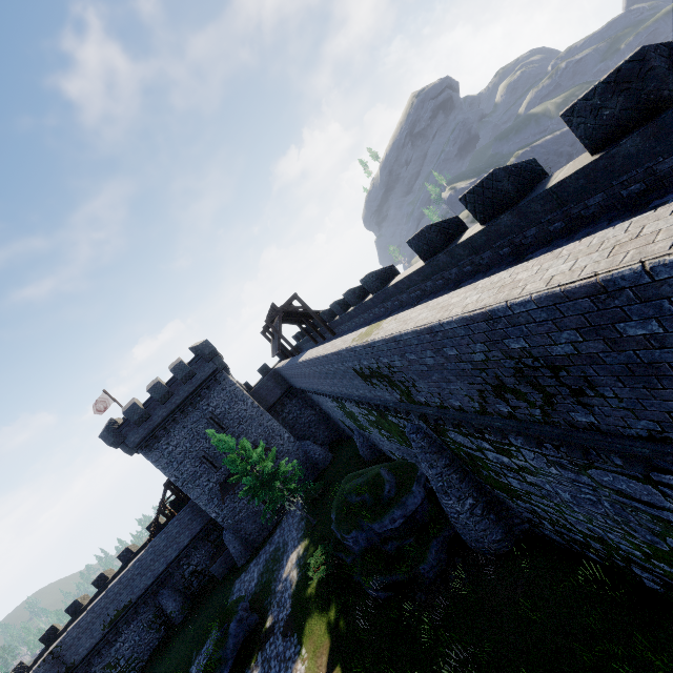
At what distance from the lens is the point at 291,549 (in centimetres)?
2533

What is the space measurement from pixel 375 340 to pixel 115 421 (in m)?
30.0

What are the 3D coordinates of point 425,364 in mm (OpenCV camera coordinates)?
(1922, 603, 7277)

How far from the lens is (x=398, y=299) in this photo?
14570mm

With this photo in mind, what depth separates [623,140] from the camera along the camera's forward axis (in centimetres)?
555

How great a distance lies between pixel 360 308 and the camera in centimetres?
1823

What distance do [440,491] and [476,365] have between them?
989 cm

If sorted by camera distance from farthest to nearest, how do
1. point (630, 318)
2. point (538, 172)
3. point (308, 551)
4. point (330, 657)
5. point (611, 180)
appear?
1. point (308, 551)
2. point (330, 657)
3. point (538, 172)
4. point (611, 180)
5. point (630, 318)

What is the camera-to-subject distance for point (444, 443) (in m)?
12.6

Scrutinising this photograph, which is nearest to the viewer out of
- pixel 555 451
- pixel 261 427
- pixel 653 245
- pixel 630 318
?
pixel 653 245

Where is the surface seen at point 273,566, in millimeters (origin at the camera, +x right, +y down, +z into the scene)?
(-4768, 17508, 25641)

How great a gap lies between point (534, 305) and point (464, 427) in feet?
22.7

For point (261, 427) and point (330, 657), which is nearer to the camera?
point (330, 657)

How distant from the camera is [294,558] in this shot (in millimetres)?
23922

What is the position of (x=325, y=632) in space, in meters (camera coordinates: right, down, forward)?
(-0.55, 14.79, 16.81)

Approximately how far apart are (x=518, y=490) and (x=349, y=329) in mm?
13441

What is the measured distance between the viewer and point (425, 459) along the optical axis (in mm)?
13500

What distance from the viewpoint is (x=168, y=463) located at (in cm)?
3014

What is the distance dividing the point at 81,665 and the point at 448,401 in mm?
42602

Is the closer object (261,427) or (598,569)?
(598,569)

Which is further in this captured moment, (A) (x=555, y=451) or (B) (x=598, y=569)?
(B) (x=598, y=569)

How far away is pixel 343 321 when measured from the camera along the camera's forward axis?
853 inches

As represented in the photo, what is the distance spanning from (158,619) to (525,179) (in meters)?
43.9
